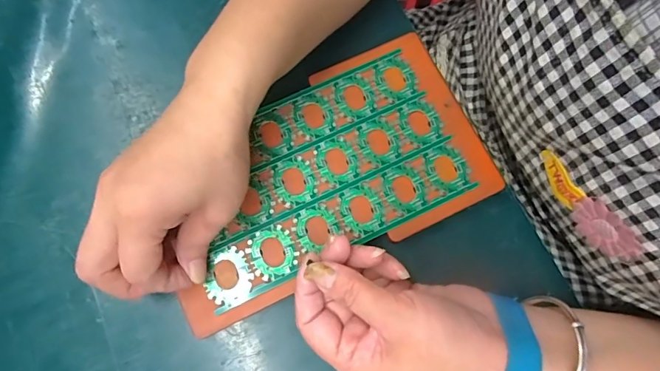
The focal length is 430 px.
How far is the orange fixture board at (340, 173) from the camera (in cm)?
30.9
